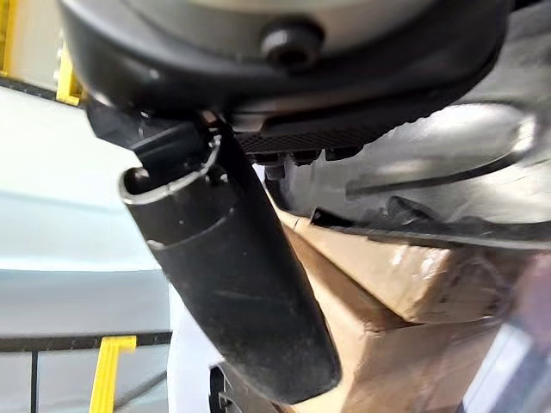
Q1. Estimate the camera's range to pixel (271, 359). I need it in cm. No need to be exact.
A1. 7 centimetres

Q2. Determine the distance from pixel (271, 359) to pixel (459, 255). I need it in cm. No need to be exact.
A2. 15 centimetres

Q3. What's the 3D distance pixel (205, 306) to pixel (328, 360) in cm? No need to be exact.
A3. 4 centimetres

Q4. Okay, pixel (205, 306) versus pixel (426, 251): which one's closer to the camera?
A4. pixel (205, 306)

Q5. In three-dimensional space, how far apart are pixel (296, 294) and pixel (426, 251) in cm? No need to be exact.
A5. 14 centimetres

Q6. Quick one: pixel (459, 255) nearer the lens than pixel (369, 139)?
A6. no

